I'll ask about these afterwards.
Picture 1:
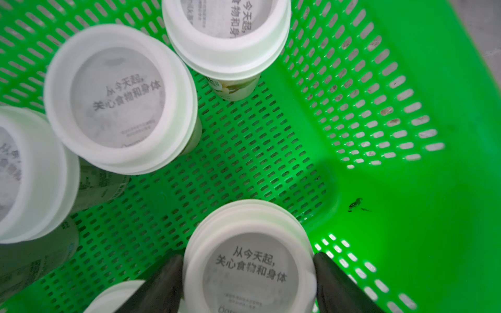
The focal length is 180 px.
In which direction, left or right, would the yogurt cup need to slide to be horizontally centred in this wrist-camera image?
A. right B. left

A

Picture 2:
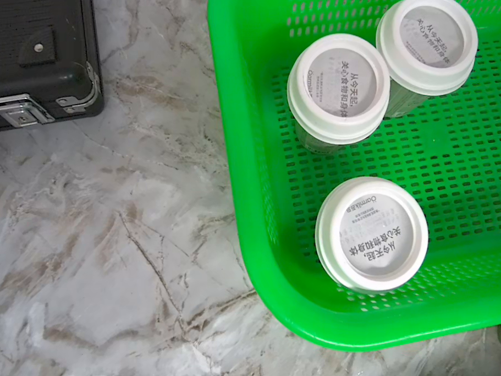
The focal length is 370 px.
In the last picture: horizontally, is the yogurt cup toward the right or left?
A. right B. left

A

